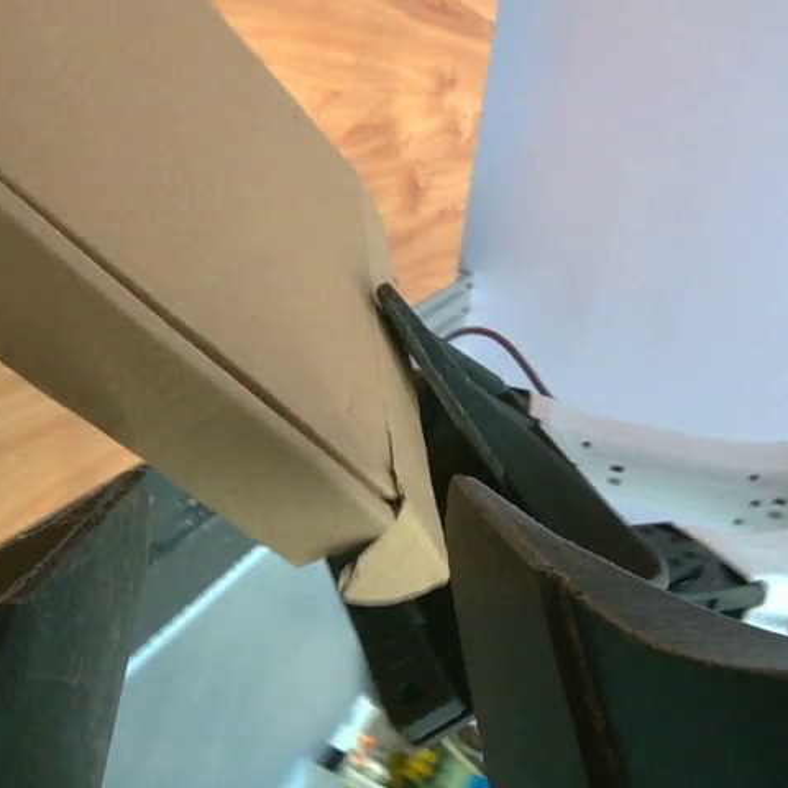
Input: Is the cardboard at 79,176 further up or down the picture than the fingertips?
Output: Up
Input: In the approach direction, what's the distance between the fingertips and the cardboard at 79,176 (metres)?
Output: About 0.032 metres
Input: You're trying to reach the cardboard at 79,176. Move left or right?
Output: Left
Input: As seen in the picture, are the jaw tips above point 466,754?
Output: Yes
